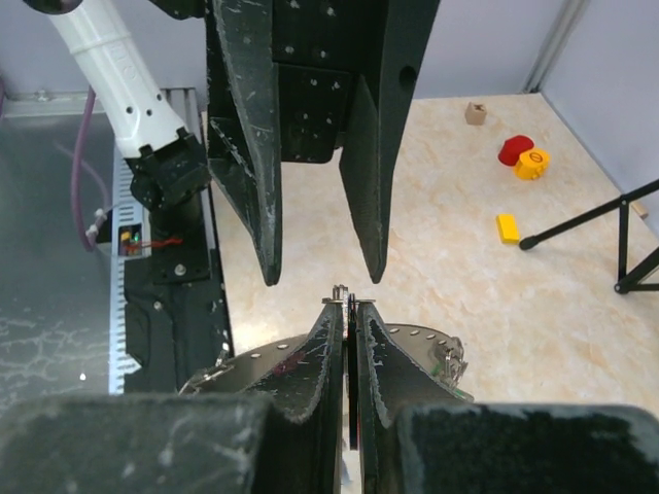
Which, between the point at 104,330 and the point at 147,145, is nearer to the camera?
the point at 147,145

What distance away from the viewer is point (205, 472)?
31 millimetres

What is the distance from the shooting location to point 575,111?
87.9 centimetres

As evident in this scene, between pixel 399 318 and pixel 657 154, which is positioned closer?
pixel 399 318

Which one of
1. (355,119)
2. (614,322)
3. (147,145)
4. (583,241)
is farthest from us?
(583,241)

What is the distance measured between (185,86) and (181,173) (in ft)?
1.233

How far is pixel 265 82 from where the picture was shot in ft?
0.514

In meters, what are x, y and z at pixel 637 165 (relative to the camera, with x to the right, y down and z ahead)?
(0.561, -0.150, 0.763)

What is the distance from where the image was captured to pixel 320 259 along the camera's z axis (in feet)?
2.035

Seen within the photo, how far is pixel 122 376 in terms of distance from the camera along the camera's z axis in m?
0.499

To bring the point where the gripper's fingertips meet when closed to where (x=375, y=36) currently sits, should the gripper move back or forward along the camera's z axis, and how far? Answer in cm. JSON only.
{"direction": "forward", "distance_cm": 2.2}

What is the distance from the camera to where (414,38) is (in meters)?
0.166

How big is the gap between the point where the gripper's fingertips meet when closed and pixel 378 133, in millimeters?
69

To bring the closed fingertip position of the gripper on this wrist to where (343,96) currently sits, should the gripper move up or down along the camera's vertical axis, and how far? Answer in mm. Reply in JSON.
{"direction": "up", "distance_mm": 88}

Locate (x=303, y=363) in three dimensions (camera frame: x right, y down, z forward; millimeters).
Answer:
(-5, 24, 92)

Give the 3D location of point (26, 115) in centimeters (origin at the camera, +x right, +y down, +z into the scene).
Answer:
(-47.2, -20.5, 72.9)

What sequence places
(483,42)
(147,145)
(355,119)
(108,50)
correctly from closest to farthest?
(355,119), (108,50), (147,145), (483,42)

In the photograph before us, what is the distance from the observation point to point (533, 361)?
554 mm

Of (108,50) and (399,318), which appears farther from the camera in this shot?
(399,318)

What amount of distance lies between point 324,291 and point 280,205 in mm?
435

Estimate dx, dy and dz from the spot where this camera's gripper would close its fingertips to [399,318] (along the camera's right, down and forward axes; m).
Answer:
(0.083, 0.072, 0.427)

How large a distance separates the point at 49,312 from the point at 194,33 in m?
0.483

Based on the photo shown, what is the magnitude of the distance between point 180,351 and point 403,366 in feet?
1.578

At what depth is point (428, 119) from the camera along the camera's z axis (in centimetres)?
83.3

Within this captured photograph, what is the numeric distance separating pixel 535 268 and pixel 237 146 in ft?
1.883

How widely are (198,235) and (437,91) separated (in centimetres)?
61.3

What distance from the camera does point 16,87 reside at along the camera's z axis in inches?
29.13
